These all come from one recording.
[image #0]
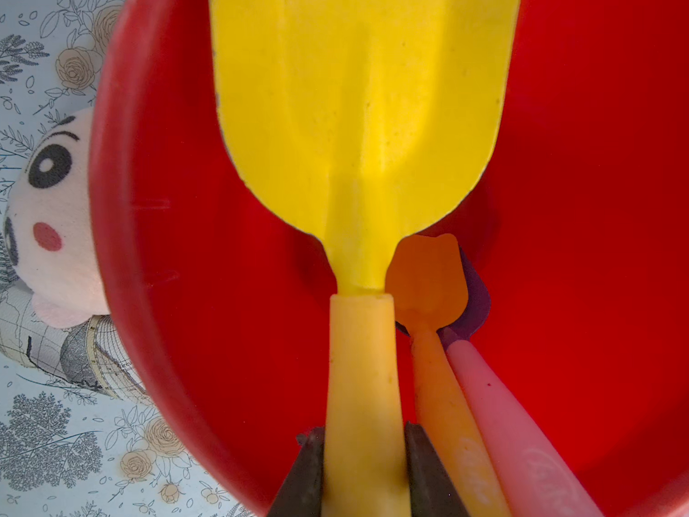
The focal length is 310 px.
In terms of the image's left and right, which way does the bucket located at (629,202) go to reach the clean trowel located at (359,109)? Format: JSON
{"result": "left"}
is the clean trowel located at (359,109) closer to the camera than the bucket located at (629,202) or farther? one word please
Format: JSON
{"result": "closer"}
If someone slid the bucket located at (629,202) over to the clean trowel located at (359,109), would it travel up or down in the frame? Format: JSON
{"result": "up"}
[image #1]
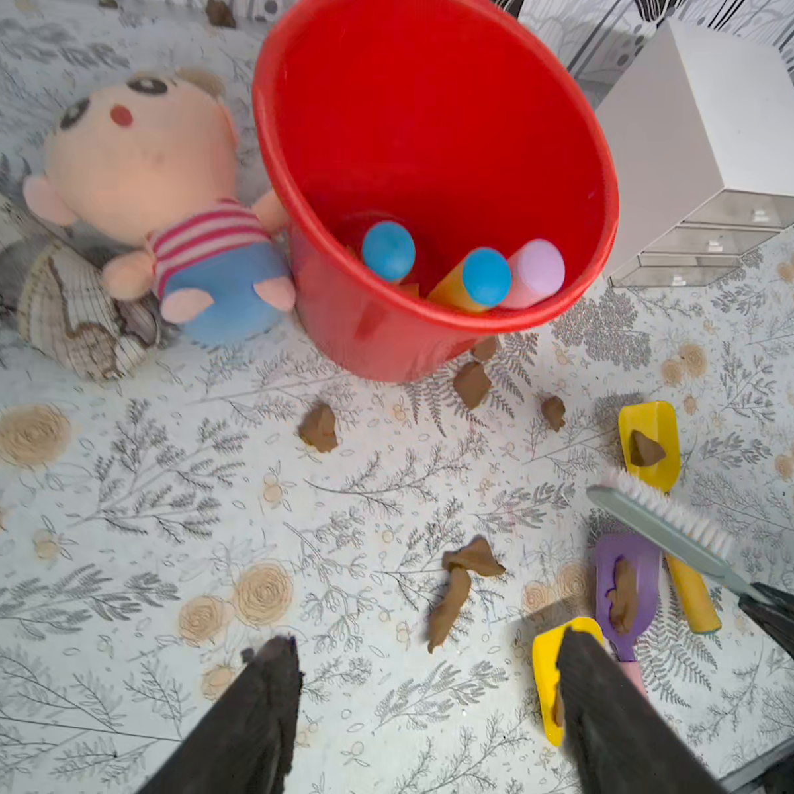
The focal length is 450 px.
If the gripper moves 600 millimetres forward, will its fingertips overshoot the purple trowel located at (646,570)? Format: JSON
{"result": true}
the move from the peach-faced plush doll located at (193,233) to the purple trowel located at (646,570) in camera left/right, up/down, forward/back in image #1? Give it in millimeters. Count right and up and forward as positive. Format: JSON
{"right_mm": 354, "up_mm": -247, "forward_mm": 124}
